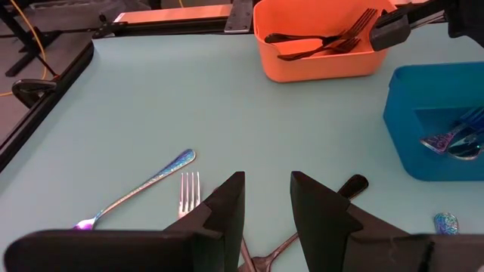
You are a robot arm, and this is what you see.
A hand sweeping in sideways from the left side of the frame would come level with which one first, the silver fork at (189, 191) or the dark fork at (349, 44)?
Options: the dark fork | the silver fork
the silver fork
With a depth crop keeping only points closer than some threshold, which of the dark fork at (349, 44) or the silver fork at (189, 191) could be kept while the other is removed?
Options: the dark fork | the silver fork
the silver fork
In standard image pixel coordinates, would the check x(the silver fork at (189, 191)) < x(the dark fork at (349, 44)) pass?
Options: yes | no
yes
